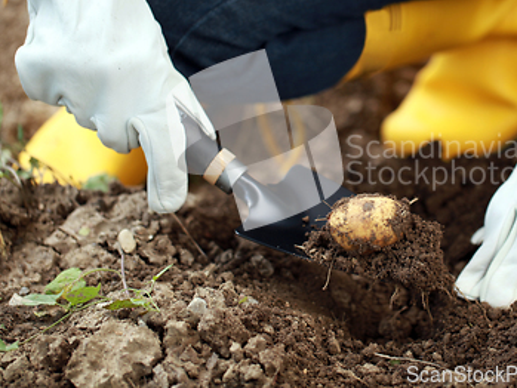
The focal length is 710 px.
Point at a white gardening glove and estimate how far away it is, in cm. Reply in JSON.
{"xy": [104, 48], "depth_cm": 47.2}
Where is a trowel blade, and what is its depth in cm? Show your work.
Location: (294, 222)
Endpoints: (248, 239), (342, 187)
Size in the image = sqrt((342 - 248)^2 + (239 - 187)^2) = 107 px
Real size: about 7.6 cm
Distance = focal length * real size / size in the image = 710 * 7.6 / 107 = 50.4 cm
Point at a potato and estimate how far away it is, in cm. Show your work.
Location: (368, 222)
Endpoints: (329, 228), (408, 215)
Size in the image = sqrt((408 - 329)^2 + (228 - 215)^2) = 80 px
Real size: about 5.2 cm
Distance = focal length * real size / size in the image = 710 * 5.2 / 80 = 46.1 cm
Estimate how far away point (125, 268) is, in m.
0.486
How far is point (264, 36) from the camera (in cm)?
56.7
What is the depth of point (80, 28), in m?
0.470
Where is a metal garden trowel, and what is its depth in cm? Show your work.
Location: (265, 200)
Endpoints: (187, 148), (322, 225)
Size in the image = sqrt((322 - 187)^2 + (225 - 148)^2) = 155 px
Real size: about 11.1 cm
Distance = focal length * real size / size in the image = 710 * 11.1 / 155 = 50.8 cm
